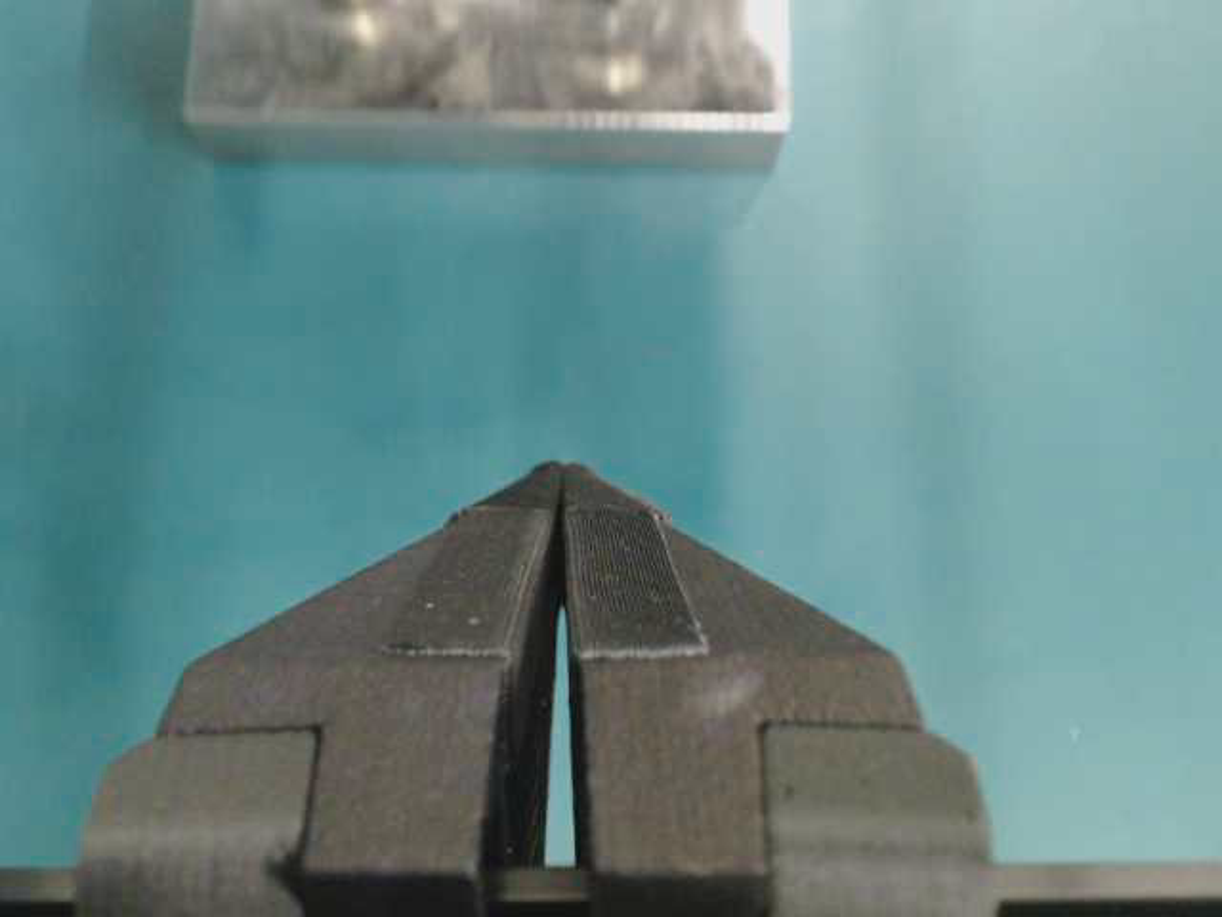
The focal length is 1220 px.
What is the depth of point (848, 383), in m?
0.31
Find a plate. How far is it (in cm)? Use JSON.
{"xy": [489, 132], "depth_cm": 30.7}
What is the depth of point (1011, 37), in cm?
33.3
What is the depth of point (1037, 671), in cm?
29.2
